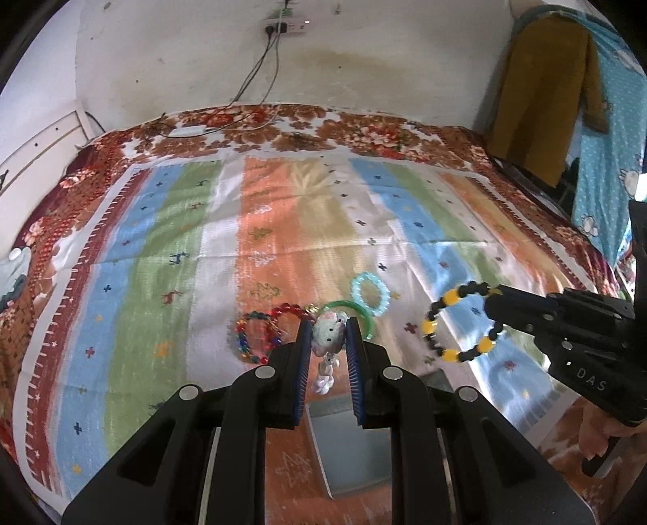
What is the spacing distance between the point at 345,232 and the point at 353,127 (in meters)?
0.651

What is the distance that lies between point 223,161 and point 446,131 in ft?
3.383

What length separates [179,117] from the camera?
0.743m

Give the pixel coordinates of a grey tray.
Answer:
(347, 444)

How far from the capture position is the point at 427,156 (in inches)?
35.43

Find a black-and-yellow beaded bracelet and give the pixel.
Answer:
(461, 323)

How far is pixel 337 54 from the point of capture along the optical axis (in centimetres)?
74.9

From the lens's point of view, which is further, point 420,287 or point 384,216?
point 384,216

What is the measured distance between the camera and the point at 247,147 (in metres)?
0.699

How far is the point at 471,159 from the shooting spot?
94.5 cm

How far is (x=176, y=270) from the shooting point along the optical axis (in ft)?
1.101

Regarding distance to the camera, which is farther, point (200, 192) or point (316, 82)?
point (316, 82)

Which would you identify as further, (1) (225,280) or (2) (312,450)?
(1) (225,280)

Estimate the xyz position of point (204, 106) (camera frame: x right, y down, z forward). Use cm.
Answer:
(-51.6, -66.9, 78.1)

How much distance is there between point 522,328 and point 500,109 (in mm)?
1289

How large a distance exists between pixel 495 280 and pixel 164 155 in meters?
0.973

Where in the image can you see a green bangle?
(356, 313)

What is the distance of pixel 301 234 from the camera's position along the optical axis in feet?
1.429

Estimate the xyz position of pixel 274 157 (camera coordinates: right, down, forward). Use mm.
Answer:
(-155, -318, 660)

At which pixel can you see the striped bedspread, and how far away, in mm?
(161,242), 371 mm

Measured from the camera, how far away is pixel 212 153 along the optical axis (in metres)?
0.644
